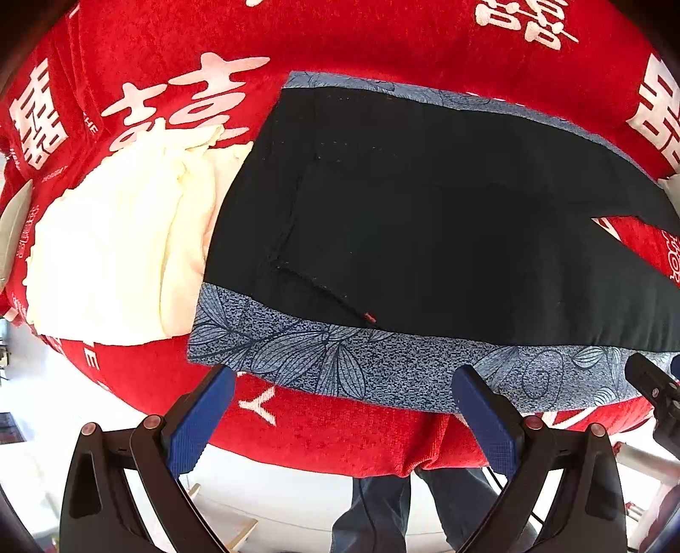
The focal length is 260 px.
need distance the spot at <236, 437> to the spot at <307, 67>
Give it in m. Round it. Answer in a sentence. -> From the spot at <236, 437> to the spot at <307, 67> it is 0.47 metres.
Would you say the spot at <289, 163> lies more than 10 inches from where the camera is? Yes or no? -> No.
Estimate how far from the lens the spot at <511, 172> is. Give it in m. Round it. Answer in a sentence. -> The spot at <511, 172> sits 0.21 metres from the camera.
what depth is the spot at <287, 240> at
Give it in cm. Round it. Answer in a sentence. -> Relative to the camera, the spot at <287, 240> sits at a depth of 19 centimetres.
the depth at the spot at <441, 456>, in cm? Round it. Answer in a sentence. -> The z-distance from the camera to the spot at <441, 456> is 20 centimetres.
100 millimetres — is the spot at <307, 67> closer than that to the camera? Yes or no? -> No.
